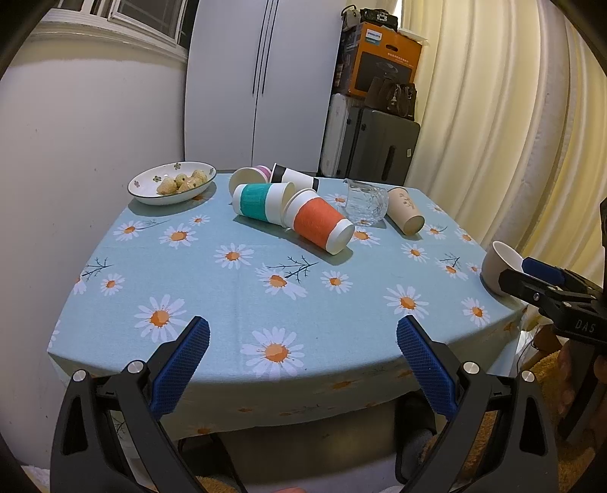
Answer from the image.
- Pixel (397, 109) is how far from the camera (centimetres)?
- roughly 104 centimetres
- Estimate depth: pixel (266, 249). In centimetres, please.
- roughly 34 centimetres
- distance camera pixel (119, 351)
In centimetres, please.
- roughly 17 centimetres
- camera to pixel (428, 413) longer than camera to pixel (442, 282)?
- yes
- For my depth test, please say which of pixel (199, 87) and pixel (233, 349) is the farther object.
- pixel (199, 87)
- How distant is pixel (397, 109) from pixel (119, 351) (centimetres)?
- roughly 144 centimetres
- I'm wondering how far pixel (199, 87) is from pixel (266, 249). In centimetres, please.
- roughly 149 centimetres
- I want to know how far pixel (233, 349) is from pixel (428, 413). In centimetres, please.
- roughly 58 centimetres
